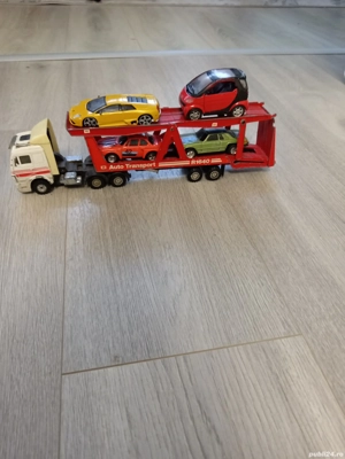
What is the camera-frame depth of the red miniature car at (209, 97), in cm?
42.6
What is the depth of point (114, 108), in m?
0.40
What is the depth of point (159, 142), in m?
0.43
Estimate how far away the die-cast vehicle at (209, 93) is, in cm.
42.6
